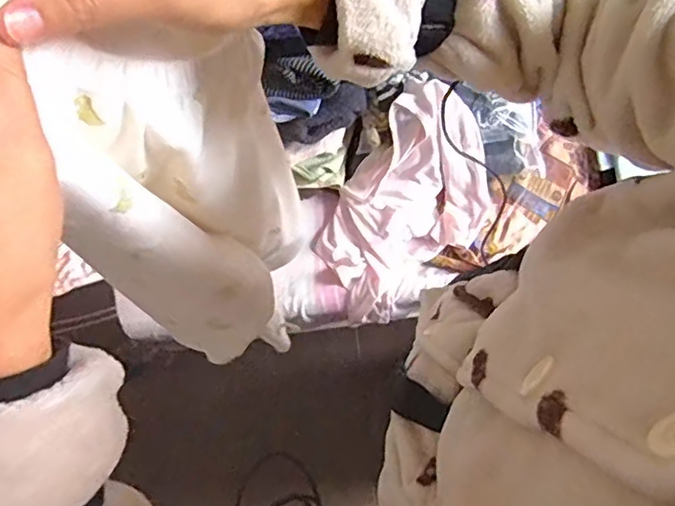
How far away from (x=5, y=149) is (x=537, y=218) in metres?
0.916

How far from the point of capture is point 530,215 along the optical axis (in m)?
0.999

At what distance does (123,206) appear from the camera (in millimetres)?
307

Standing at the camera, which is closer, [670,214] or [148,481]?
[670,214]

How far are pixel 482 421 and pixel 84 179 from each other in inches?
8.95

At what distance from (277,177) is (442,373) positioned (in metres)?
0.204

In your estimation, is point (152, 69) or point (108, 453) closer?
point (108, 453)

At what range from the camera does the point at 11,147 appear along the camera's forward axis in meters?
0.214

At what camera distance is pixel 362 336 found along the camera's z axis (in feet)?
4.451

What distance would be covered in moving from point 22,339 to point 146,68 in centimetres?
14.5

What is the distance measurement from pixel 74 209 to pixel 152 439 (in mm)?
877

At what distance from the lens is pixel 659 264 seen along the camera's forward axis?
9.27 inches

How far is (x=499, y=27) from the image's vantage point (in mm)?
299

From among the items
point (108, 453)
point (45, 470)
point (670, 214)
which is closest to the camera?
point (45, 470)

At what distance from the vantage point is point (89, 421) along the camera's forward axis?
23.0 cm

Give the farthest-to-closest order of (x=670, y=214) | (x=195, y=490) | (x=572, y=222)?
(x=195, y=490), (x=572, y=222), (x=670, y=214)

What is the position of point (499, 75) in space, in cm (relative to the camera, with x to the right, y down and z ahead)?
(9.6, -10.5, 32.3)

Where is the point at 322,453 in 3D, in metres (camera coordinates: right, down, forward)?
(-0.021, 0.390, 1.226)

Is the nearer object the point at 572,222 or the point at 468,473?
the point at 468,473

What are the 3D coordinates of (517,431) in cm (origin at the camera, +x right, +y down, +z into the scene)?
(7.9, 7.6, 25.6)

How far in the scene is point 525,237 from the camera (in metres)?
0.994

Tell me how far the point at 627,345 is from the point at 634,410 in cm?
3.2

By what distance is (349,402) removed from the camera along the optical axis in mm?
1291
